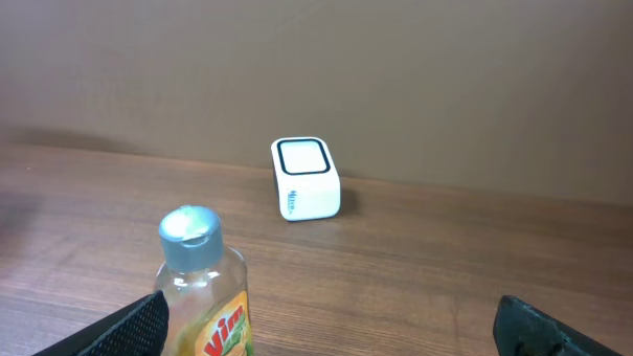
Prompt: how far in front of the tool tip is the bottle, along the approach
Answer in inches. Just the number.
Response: 3.0

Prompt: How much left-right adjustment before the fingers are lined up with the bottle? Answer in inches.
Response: left by 2.8

